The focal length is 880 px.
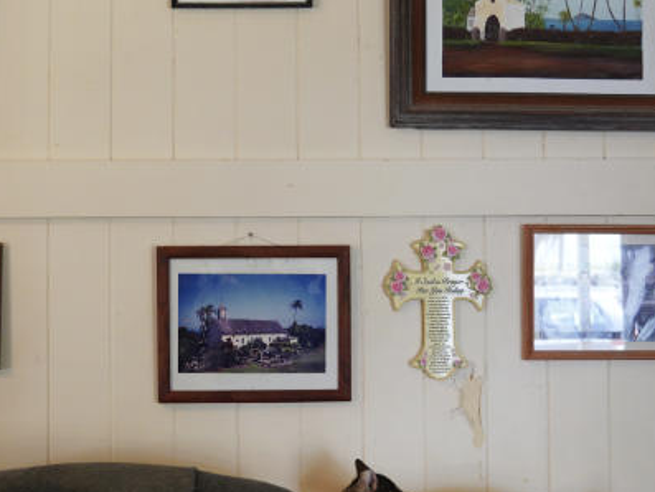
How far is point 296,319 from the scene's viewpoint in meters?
2.00

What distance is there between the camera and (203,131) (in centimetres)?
203

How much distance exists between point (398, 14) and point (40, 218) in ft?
3.12

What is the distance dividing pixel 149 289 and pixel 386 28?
2.70 feet

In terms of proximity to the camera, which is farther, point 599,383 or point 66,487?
point 599,383

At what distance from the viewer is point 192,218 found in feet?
6.60

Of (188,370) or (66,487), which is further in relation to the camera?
(188,370)

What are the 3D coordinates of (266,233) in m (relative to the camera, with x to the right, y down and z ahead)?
(-0.14, -0.03, 2.02)

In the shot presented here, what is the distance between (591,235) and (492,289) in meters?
0.26

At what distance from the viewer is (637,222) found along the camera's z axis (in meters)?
2.09

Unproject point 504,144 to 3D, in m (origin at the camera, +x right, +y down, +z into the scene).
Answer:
(0.41, -0.24, 2.08)

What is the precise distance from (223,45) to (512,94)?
68cm

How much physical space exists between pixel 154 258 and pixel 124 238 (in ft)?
0.27

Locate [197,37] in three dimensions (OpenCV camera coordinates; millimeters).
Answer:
(-306, -487, 2038)

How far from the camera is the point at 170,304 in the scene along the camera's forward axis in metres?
1.99

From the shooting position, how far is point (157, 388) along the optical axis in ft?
6.54

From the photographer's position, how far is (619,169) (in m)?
2.07

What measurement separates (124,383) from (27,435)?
0.25 metres

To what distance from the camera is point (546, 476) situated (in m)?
2.05

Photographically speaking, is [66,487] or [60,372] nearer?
[66,487]

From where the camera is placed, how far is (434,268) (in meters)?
2.03
